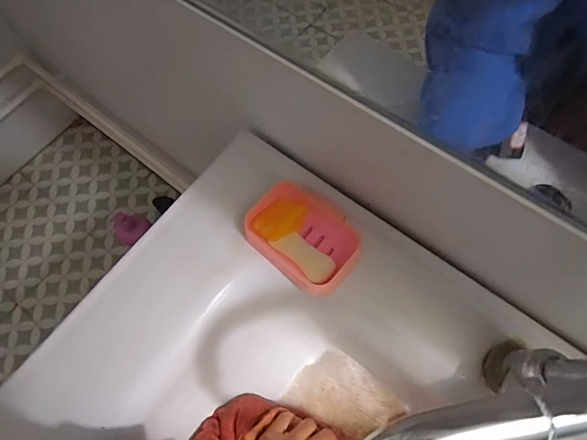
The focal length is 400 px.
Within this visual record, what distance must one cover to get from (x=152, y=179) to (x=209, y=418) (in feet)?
3.53

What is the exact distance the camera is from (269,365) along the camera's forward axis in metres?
0.50

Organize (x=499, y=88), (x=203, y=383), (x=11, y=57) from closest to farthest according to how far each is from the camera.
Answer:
(x=499, y=88), (x=203, y=383), (x=11, y=57)

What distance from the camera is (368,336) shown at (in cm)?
43.8

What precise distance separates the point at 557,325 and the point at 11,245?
1464 millimetres

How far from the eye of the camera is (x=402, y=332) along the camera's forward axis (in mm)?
426

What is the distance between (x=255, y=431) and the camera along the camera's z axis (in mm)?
439

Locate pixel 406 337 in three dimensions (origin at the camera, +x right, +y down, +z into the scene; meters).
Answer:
(0.118, 0.124, 0.424)

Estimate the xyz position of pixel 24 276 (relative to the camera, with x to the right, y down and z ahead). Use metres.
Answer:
(-0.851, 0.178, 1.234)

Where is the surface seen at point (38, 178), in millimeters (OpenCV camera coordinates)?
(-885, -142, 1354)

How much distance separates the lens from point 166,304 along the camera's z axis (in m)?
0.45

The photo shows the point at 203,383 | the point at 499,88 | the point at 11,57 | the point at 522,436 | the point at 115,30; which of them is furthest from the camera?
the point at 115,30

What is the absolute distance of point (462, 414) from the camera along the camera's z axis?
0.20 meters

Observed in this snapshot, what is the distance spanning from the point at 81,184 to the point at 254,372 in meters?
1.15

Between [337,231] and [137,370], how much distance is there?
267 millimetres

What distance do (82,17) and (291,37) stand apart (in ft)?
3.95

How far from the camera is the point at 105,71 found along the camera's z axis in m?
1.35

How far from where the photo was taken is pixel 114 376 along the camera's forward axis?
42.0 cm

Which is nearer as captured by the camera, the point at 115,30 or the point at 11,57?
the point at 11,57

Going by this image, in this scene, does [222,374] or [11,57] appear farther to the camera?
[11,57]

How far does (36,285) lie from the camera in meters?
1.21

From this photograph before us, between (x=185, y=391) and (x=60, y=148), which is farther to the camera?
(x=60, y=148)

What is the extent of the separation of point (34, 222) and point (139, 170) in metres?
0.38
